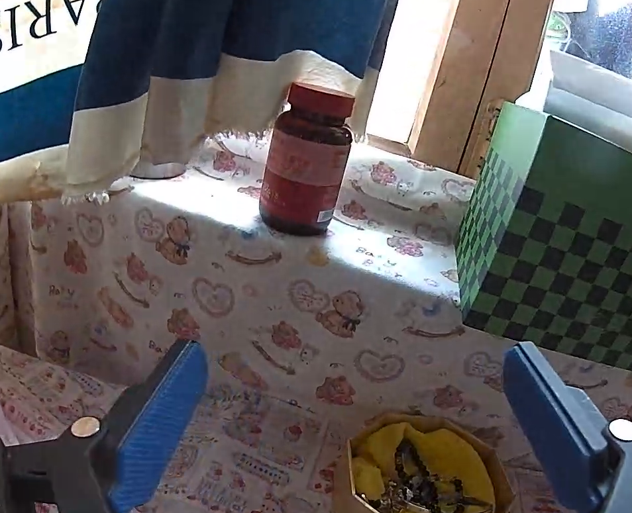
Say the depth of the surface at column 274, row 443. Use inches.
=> Close to 11.5 inches.
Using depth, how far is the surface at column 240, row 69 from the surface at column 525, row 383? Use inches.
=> It's about 8.1 inches.
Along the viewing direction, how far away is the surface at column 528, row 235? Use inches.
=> I'd say 7.9 inches.
